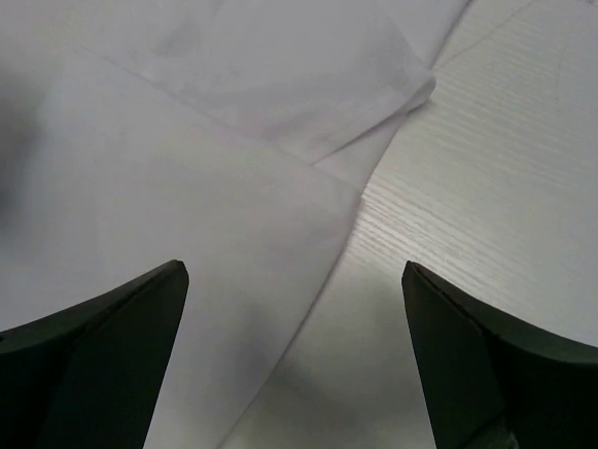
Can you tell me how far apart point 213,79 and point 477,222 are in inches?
7.02

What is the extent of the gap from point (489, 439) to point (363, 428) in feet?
0.474

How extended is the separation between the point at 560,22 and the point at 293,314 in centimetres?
21.9

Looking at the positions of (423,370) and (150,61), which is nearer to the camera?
(423,370)

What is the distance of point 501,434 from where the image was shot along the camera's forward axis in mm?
74

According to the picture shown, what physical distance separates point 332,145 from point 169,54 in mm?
126

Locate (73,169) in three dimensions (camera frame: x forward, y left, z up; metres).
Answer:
(0.266, 0.147, 0.036)

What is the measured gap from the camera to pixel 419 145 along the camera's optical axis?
8.76 inches

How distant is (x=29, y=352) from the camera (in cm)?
6.9

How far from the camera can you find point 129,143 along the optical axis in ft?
0.853

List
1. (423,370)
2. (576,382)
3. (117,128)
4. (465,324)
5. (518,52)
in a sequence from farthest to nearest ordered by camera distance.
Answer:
(117,128), (518,52), (423,370), (465,324), (576,382)

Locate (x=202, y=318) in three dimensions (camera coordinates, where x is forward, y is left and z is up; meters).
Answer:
(0.234, 0.056, -0.054)

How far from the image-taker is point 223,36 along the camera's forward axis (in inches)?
10.11

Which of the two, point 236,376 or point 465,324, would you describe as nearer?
point 465,324

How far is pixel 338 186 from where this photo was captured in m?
0.229

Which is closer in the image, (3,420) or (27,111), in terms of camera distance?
(3,420)

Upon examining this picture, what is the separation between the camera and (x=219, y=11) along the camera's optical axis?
26.0cm

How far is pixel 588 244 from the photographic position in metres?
0.198

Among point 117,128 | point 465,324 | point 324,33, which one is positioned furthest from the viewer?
point 117,128

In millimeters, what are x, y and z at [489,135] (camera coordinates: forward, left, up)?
(216, -104, 48)

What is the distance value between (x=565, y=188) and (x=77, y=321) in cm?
22.4

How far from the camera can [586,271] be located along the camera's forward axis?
19.7 cm

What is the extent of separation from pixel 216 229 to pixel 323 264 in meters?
0.067
